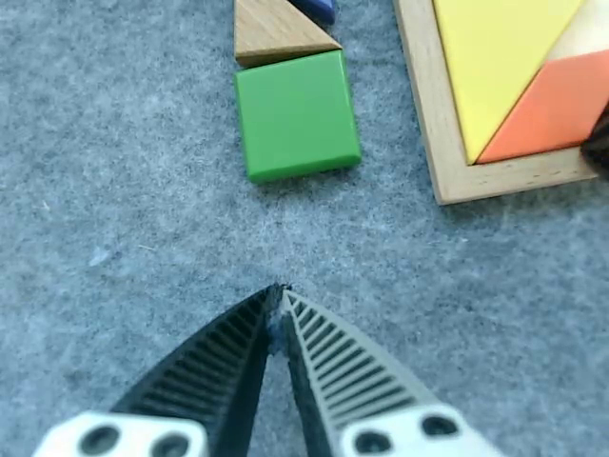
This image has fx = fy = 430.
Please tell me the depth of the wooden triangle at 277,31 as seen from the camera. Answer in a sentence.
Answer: From where the picture was taken, the wooden triangle at 277,31 is about 13.2 centimeters away.
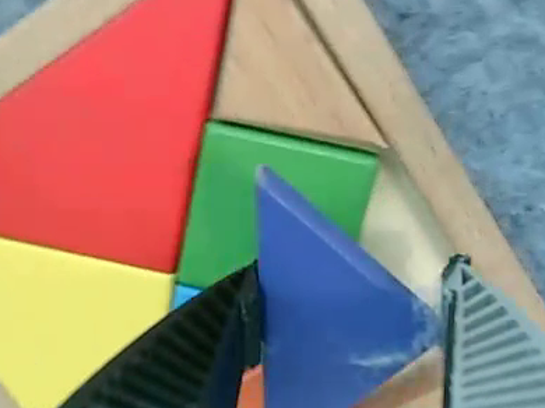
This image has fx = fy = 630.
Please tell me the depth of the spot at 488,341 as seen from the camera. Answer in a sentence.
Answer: From where the picture was taken, the spot at 488,341 is about 9.9 centimeters away.
